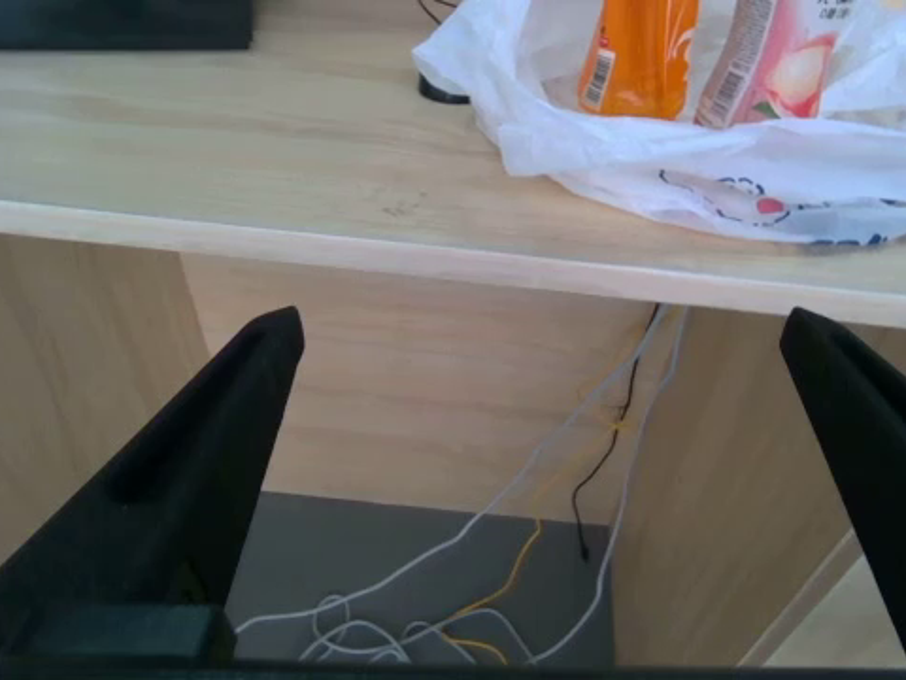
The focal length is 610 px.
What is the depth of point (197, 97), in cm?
39.9
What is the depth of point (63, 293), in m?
0.637
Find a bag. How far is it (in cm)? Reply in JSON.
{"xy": [844, 176], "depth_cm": 30.4}
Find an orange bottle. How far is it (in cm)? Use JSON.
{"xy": [638, 59], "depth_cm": 34.9}
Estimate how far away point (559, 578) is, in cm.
113.1
